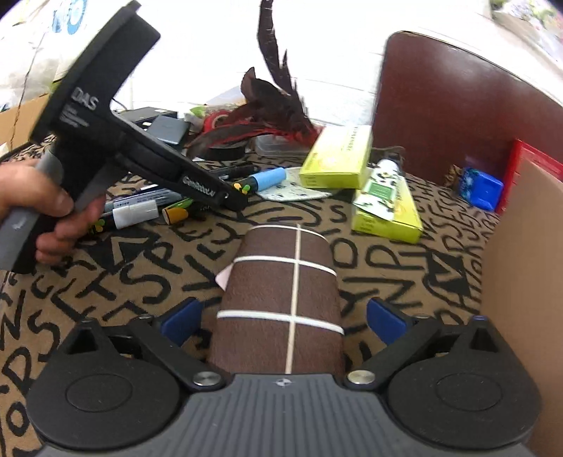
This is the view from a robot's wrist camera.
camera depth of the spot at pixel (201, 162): 31.9 cm.
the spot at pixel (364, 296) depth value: 17.2 cm.
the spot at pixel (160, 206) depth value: 21.6 cm.
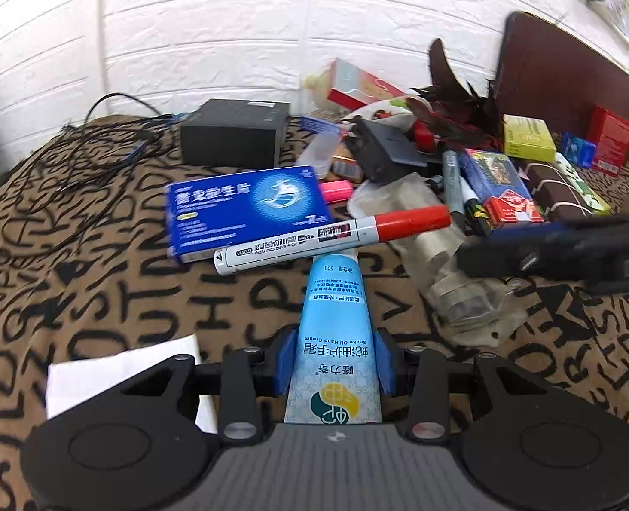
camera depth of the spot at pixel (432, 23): 41.1 cm.
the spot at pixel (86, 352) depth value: 16.6 cm.
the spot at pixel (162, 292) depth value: 20.8 cm.
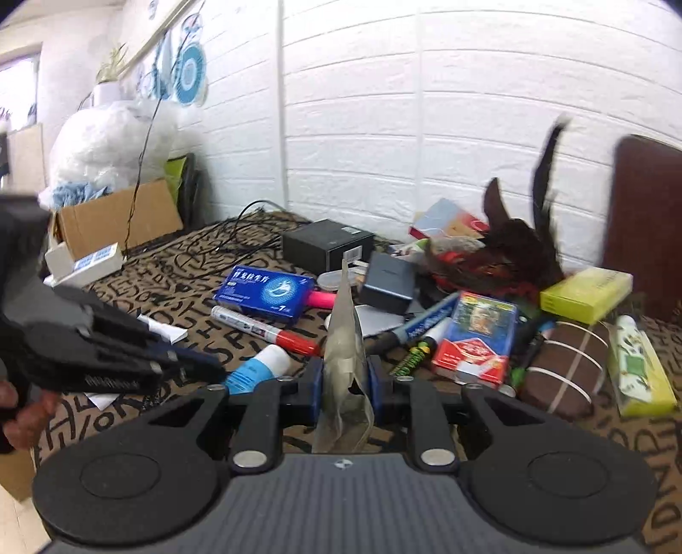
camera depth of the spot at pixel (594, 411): 19.4 cm.
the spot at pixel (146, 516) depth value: 3.6 cm.
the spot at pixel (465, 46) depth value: 35.3 cm.
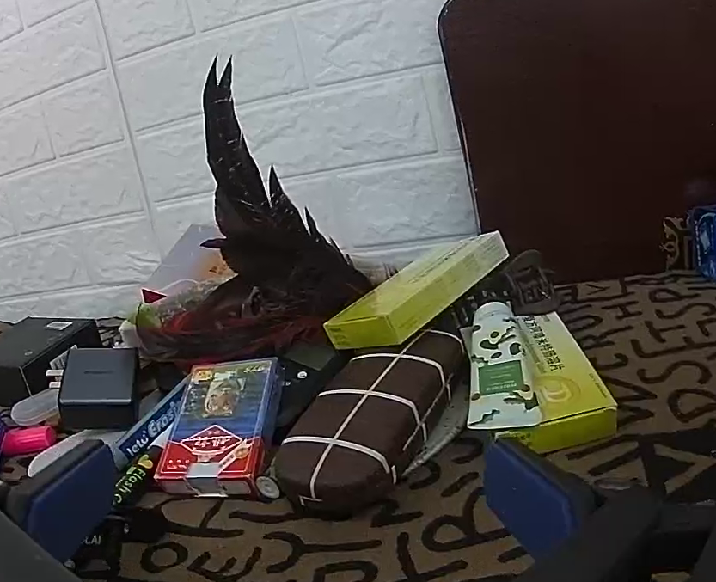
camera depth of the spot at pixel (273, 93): 54.8 cm.
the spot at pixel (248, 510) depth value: 31.4 cm.
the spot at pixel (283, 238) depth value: 40.3 cm.
